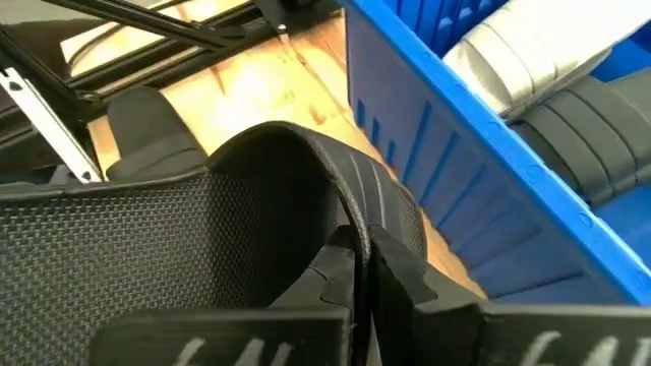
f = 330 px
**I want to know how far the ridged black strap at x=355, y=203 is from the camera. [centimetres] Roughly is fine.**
10 centimetres

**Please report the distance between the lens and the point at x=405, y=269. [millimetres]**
74 millimetres

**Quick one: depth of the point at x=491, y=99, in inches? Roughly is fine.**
14 inches

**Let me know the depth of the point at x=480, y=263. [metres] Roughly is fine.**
0.30 metres

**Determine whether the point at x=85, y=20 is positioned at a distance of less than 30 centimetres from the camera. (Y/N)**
N

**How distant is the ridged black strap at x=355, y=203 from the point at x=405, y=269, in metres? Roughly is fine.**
0.03 metres

